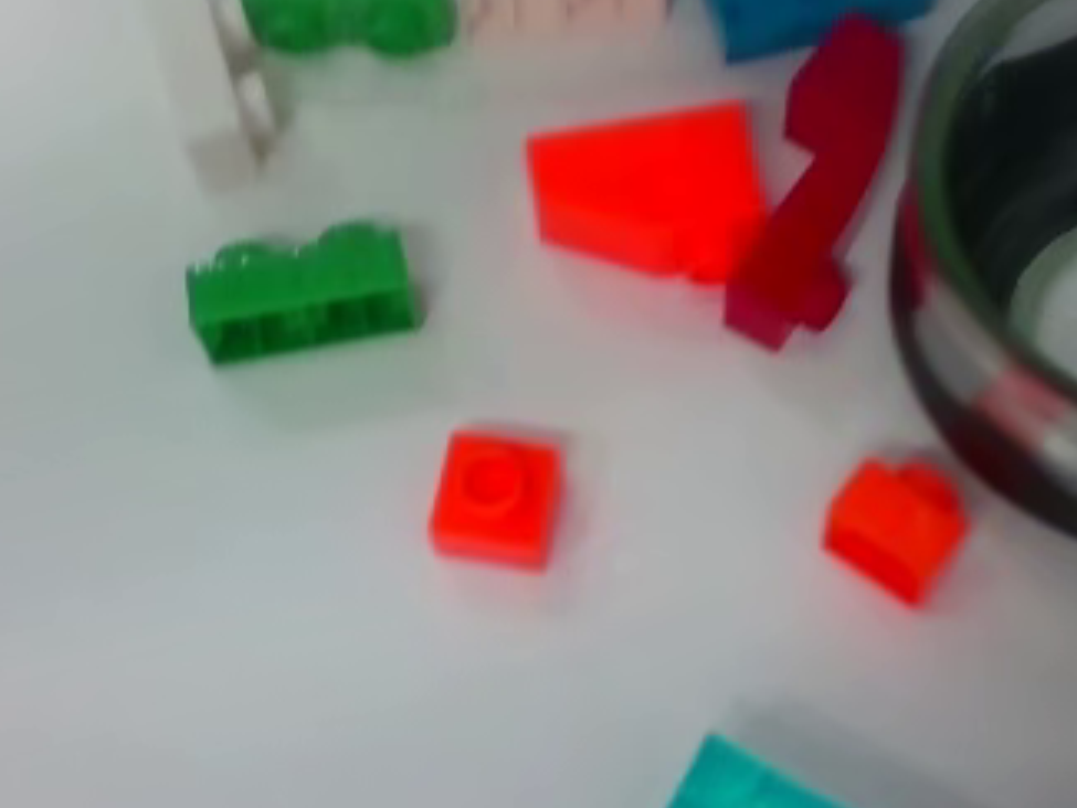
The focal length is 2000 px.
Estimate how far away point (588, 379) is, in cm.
28.8
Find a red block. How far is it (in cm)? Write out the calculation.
Location: (661, 197)
Endpoints: (538, 225), (760, 186)
Apparent size = sqrt((760 - 538)^2 + (225 - 186)^2) = 225 px
Physical size: about 3.3 cm
Distance from the camera = focal length * physical size / apparent size = 2000 * 3.3 / 225 = 29.3 cm
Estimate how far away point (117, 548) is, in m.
0.28
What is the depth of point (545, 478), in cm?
27.5
